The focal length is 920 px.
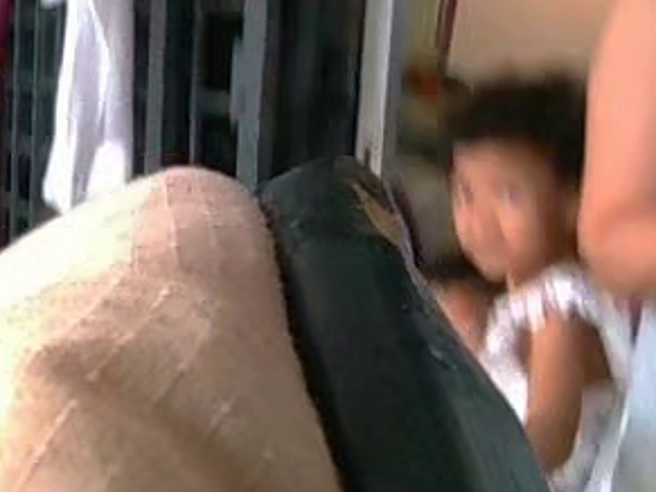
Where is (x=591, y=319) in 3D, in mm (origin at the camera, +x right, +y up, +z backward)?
(243, -65, -912)

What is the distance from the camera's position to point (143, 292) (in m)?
0.067

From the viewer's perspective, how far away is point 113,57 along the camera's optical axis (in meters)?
1.253

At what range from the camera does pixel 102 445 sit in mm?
76

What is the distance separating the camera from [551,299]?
919 mm

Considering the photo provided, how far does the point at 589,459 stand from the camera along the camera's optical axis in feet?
3.053

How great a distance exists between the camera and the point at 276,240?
8.2 centimetres

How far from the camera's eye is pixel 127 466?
0.248 ft

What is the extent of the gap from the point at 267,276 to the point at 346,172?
0.053 ft

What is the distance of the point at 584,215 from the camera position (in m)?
0.914

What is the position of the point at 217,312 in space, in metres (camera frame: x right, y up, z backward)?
(-0.008, -0.005, -0.068)

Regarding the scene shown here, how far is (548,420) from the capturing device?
3.051ft

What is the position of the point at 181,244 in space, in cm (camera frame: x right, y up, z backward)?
(-1.2, 0.0, -7.3)
